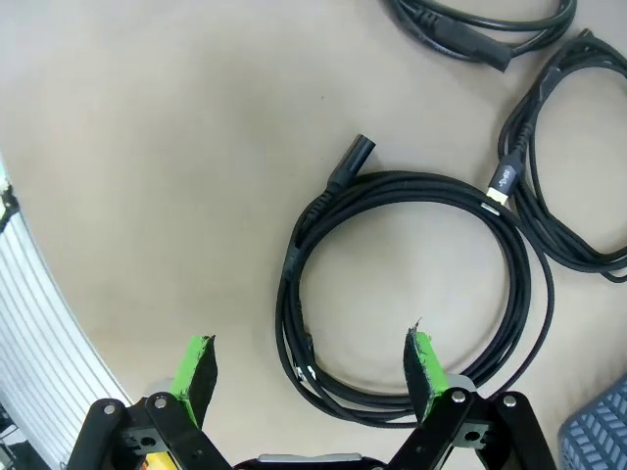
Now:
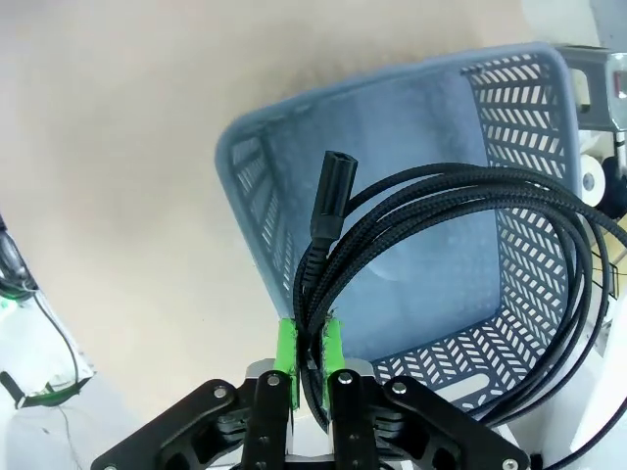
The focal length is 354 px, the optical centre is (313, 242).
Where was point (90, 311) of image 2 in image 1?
out of view
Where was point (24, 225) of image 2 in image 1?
out of view
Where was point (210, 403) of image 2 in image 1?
on the gripper
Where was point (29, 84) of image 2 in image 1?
[281, 420]
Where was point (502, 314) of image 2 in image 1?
out of view
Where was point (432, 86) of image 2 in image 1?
out of view
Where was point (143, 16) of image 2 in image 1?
[456, 347]
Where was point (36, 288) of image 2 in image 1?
out of view
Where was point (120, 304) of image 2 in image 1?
out of view
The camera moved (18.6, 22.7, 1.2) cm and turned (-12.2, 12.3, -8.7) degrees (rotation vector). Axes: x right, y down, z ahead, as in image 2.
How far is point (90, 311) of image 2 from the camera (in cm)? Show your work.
In image 1: out of view, so can't triangulate
Estimated depth: about 34.3 cm
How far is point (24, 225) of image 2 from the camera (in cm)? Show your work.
In image 1: out of view, so can't triangulate
Estimated depth: about 29.6 cm
